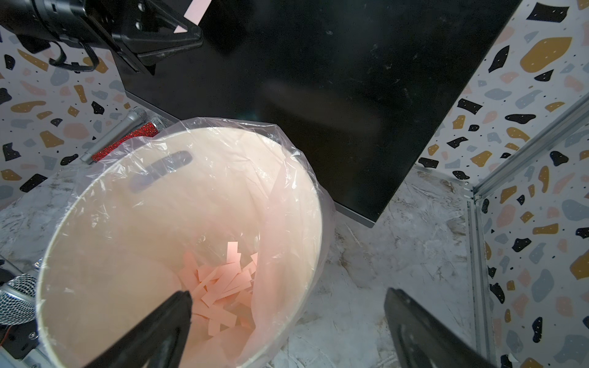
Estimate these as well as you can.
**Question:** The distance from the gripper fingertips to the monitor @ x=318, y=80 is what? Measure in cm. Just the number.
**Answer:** 22.8

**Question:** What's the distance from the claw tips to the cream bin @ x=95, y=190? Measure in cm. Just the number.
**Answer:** 25.6

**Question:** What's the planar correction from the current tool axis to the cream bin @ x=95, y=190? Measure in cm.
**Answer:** left 21.7, down 2.1

